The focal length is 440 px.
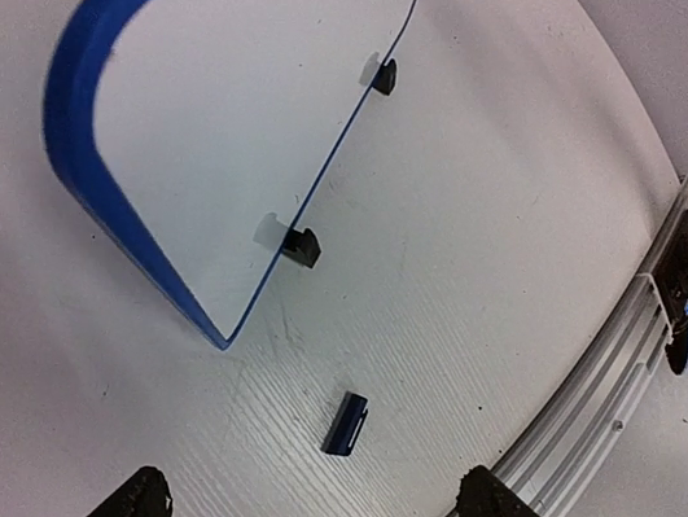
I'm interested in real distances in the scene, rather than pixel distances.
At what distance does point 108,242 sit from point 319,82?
188 mm

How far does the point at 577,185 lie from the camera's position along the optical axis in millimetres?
417

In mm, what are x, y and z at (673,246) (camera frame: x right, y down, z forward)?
(429, -17, 466)

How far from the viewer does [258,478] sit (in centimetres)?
23.9

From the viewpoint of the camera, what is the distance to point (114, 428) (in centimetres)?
21.2

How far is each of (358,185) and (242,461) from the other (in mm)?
196

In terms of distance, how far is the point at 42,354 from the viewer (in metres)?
0.203

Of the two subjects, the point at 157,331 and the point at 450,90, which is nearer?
the point at 157,331

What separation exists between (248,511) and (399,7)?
0.423 meters

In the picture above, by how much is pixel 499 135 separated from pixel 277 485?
13.31 inches

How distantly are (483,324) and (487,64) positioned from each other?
255mm

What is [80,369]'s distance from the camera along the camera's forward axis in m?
0.211

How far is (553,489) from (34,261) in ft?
1.392

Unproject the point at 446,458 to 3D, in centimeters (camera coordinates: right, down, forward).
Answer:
(7.6, 14.4, 29.3)

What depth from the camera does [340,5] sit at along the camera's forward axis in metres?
0.336

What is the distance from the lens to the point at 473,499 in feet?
0.279

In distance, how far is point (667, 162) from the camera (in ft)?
1.797

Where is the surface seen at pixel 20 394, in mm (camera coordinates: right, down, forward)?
(-181, 76, 193)

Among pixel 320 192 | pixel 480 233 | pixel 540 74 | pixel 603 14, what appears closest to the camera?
pixel 320 192

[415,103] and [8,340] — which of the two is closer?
[8,340]

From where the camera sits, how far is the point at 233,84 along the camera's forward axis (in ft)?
0.928

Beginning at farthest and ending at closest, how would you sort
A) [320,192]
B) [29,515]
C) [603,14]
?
[603,14]
[320,192]
[29,515]

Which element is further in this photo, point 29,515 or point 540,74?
point 540,74
